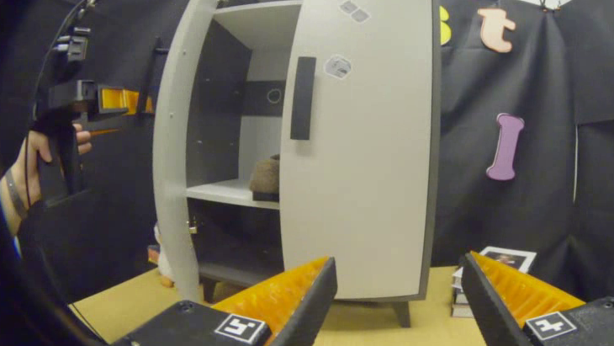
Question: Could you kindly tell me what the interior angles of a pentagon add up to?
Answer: 540 degrees

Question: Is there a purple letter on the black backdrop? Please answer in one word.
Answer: Yes

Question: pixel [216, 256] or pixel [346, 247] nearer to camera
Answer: pixel [346, 247]

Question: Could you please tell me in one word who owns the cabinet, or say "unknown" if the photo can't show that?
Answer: Unknown

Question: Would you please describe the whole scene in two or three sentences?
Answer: A pale cabinet with dark trim stands in front of black curtains, with one side open to show its shelves and a brown item inside. Colourful letters hang on the curtain to the right, and a hand is holding a device at the left. Orange and black gripper fingers reach in from the bottom of the view.

